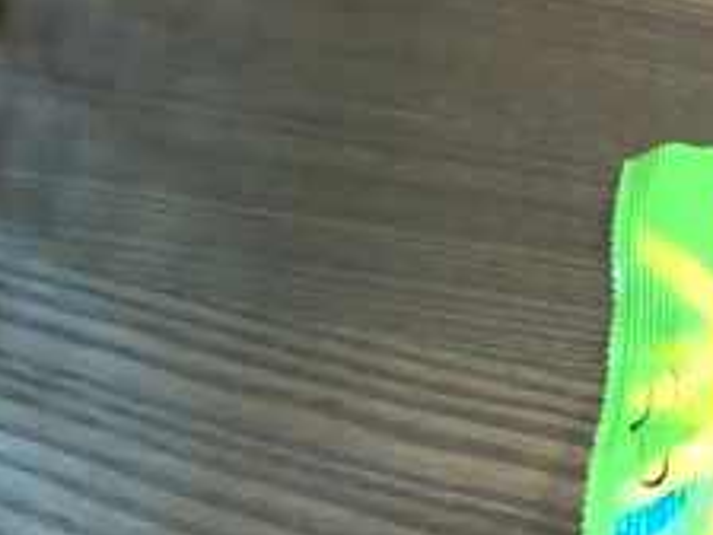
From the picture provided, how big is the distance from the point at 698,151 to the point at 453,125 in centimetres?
6.1

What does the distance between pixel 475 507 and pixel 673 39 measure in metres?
0.14

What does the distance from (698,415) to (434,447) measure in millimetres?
56

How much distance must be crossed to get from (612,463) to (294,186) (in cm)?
10.3

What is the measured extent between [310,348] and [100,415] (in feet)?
0.15

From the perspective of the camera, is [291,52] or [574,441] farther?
[291,52]

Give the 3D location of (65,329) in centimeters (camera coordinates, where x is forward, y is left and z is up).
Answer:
(23.6, 6.3, -1.4)

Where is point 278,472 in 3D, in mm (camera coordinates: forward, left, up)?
(216, 16, -43)

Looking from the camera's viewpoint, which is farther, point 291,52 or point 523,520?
point 291,52

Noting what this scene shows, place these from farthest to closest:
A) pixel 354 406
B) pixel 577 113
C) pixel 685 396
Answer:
pixel 577 113
pixel 354 406
pixel 685 396

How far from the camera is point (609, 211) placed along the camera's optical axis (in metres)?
0.25

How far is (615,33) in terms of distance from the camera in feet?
0.92

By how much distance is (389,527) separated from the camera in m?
0.21

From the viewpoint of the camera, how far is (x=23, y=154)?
0.26 m

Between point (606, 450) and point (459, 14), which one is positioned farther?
point (459, 14)

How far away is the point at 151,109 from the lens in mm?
269

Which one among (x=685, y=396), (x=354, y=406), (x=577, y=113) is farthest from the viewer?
(x=577, y=113)

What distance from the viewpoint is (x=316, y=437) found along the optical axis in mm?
219

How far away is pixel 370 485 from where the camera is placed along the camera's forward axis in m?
0.21

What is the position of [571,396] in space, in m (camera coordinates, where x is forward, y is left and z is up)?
(0.221, -0.047, -0.028)

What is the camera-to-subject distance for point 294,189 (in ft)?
0.83

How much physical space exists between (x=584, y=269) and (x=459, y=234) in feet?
0.10

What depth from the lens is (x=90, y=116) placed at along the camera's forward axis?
10.57 inches
